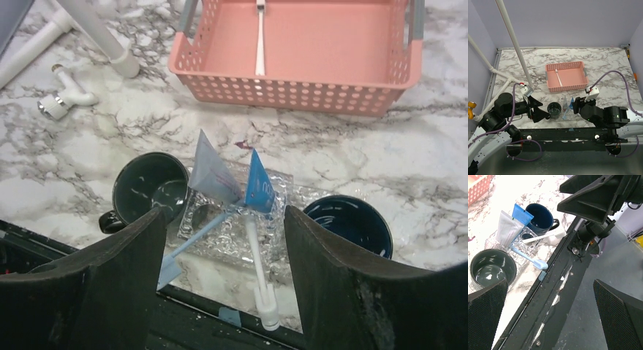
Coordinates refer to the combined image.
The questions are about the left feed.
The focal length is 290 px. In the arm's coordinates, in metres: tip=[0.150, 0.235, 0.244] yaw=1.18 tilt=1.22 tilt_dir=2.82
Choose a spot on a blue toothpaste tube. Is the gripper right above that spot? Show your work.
Blue toothpaste tube: pixel (259, 185)
Going straight down, the gripper lands at: (258, 244)
Gap right in the picture ≈ 0.008 m
Gap up in the picture ≈ 0.044 m
Picture right, in the arm's axes = (cos(yaw), sin(yaw)) = (cos(1.18), sin(1.18)) = (0.381, 0.925)
Picture up, in the arm's axes = (-sin(yaw), cos(yaw)) = (-0.925, 0.381)
Move = gap right · picture right + gap up · picture up = 0.008 · (0.381, 0.925) + 0.044 · (-0.925, 0.381) = (-0.038, 0.024) m
Goal = tip + move = (0.150, 0.235) + (-0.038, 0.024) = (0.112, 0.259) m
Distance to move = √((-0.038)² + 0.024²) = 0.045 m
Lined up (within 0.02 m)? 0.045 ≥ 0.02, so no
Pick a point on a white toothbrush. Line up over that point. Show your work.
White toothbrush: pixel (257, 266)
Going straight down, the gripper lands at: (258, 244)
Gap right in the picture ≈ 0.000 m
Gap up in the picture ≈ -0.022 m
Picture right, in the arm's axes = (cos(yaw), sin(yaw)) = (cos(1.18), sin(1.18)) = (0.381, 0.925)
Picture up, in the arm's axes = (-sin(yaw), cos(yaw)) = (-0.925, 0.381)
Move = gap right · picture right + gap up · picture up = 0.000 · (0.381, 0.925) + (-0.022) · (-0.925, 0.381) = (0.020, -0.008) m
Goal = tip + move = (0.150, 0.235) + (0.020, -0.008) = (0.170, 0.227) m
Distance to move = √(0.020² + (-0.008)²) = 0.022 m
Lined up before moving (within 0.02 m)? 0.022 ≥ 0.02, so no
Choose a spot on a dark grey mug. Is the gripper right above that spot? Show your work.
Dark grey mug: pixel (150, 190)
Going straight down, the gripper lands at: (258, 244)
Gap right in the picture ≈ -0.150 m
Gap up in the picture ≈ 0.081 m
Picture right, in the arm's axes = (cos(yaw), sin(yaw)) = (cos(1.18), sin(1.18)) = (0.381, 0.925)
Picture up, in the arm's axes = (-sin(yaw), cos(yaw)) = (-0.925, 0.381)
Move = gap right · picture right + gap up · picture up = -0.150 · (0.381, 0.925) + 0.081 · (-0.925, 0.381) = (-0.132, -0.108) m
Goal = tip + move = (0.150, 0.235) + (-0.132, -0.108) = (0.018, 0.127) m
Distance to move = √((-0.132)² + (-0.108)²) = 0.171 m
Lined up (within 0.02 m)? 0.171 ≥ 0.02, so no
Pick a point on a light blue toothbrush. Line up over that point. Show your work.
Light blue toothbrush: pixel (196, 236)
Going straight down, the gripper lands at: (258, 244)
Gap right in the picture ≈ -0.063 m
Gap up in the picture ≈ 0.010 m
Picture right, in the arm's axes = (cos(yaw), sin(yaw)) = (cos(1.18), sin(1.18)) = (0.381, 0.925)
Picture up, in the arm's axes = (-sin(yaw), cos(yaw)) = (-0.925, 0.381)
Move = gap right · picture right + gap up · picture up = -0.063 · (0.381, 0.925) + 0.010 · (-0.925, 0.381) = (-0.033, -0.054) m
Goal = tip + move = (0.150, 0.235) + (-0.033, -0.054) = (0.117, 0.181) m
Distance to move = √((-0.033)² + (-0.054)²) = 0.063 m
Lined up before moving (within 0.02 m)? 0.063 ≥ 0.02, so no
